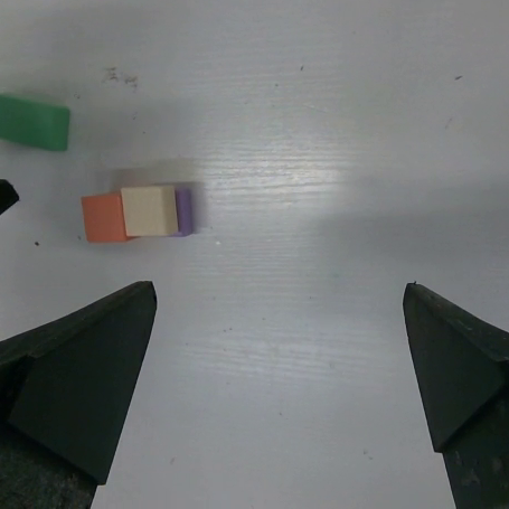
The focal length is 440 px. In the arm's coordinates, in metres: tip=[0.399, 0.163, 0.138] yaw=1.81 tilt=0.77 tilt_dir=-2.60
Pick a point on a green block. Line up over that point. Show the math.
Green block: pixel (19, 120)
Spot straight below the gripper: (342, 241)
Error right in the picture ≈ -0.215 m
Error up in the picture ≈ 0.076 m
Picture right, in the arm's axes = (cos(yaw), sin(yaw)) = (cos(1.81), sin(1.81)) = (-0.237, 0.972)
Picture up, in the arm's axes = (-sin(yaw), cos(yaw)) = (-0.972, -0.237)
Move = error right × picture right + error up × picture up = -0.215 × (-0.237, 0.972) + 0.076 × (-0.972, -0.237) = (-0.023, -0.227) m
New position = tip + move = (0.399, 0.163) + (-0.023, -0.227) = (0.376, -0.064) m
Length of the move = √((-0.023)² + (-0.227)²) = 0.228 m
Lined up before the move (within 0.02 m)? 0.228 ≥ 0.02, so no
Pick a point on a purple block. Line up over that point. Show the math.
Purple block: pixel (184, 195)
Spot straight below the gripper: (342, 241)
Error right in the picture ≈ -0.100 m
Error up in the picture ≈ 0.026 m
Picture right, in the arm's axes = (cos(yaw), sin(yaw)) = (cos(1.81), sin(1.81)) = (-0.237, 0.972)
Picture up, in the arm's axes = (-sin(yaw), cos(yaw)) = (-0.972, -0.237)
Move = error right × picture right + error up × picture up = -0.100 × (-0.237, 0.972) + 0.026 × (-0.972, -0.237) = (-0.002, -0.103) m
New position = tip + move = (0.399, 0.163) + (-0.002, -0.103) = (0.397, 0.060) m
Length of the move = √((-0.002)² + (-0.103)²) = 0.103 m
Lined up before the move (within 0.02 m)? 0.103 ≥ 0.02, so no
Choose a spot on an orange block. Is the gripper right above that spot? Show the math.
Orange block: pixel (103, 218)
Spot straight below the gripper: (342, 241)
Error right in the picture ≈ -0.142 m
Error up in the picture ≈ 0.013 m
Picture right, in the arm's axes = (cos(yaw), sin(yaw)) = (cos(1.81), sin(1.81)) = (-0.237, 0.972)
Picture up, in the arm's axes = (-sin(yaw), cos(yaw)) = (-0.972, -0.237)
Move = error right × picture right + error up × picture up = -0.142 × (-0.237, 0.972) + 0.013 × (-0.972, -0.237) = (0.021, -0.141) m
New position = tip + move = (0.399, 0.163) + (0.021, -0.141) = (0.420, 0.022) m
Length of the move = √(0.021² + (-0.141)²) = 0.143 m
Lined up (within 0.02 m)? 0.143 ≥ 0.02, so no
